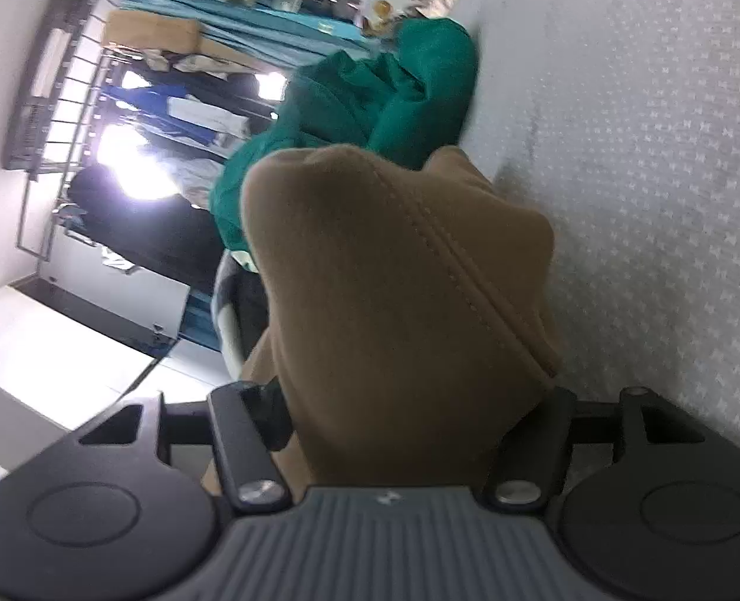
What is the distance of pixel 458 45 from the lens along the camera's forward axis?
0.351 metres

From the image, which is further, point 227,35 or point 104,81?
point 104,81

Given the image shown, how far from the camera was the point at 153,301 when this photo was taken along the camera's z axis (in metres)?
2.434

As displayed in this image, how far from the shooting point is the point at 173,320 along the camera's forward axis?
97.29 inches

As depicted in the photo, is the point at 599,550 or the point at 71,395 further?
the point at 71,395

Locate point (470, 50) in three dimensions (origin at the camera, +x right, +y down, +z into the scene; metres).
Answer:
(0.091, -0.230, 0.352)

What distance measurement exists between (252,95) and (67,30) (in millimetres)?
1269

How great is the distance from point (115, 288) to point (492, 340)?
9.210ft

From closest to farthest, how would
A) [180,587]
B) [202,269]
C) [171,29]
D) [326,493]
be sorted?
[180,587], [326,493], [171,29], [202,269]

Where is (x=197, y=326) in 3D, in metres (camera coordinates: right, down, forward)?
(-1.038, 0.166, 2.519)

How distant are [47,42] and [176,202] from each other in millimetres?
1193

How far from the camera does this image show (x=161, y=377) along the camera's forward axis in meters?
1.947

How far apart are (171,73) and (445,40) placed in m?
1.243

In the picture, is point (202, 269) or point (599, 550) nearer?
point (599, 550)

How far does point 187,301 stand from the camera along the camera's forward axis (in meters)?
2.478

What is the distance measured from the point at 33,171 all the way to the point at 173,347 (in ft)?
3.956

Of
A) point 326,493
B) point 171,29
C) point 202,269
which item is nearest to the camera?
point 326,493

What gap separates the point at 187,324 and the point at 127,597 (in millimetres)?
2701

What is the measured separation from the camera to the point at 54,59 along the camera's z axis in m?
1.480

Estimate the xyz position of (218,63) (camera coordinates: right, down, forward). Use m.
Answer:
(-0.513, -0.769, 1.241)

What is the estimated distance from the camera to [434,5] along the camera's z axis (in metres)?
1.174

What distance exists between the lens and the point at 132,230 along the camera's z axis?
4.779ft

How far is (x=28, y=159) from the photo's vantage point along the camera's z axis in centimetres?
161.8
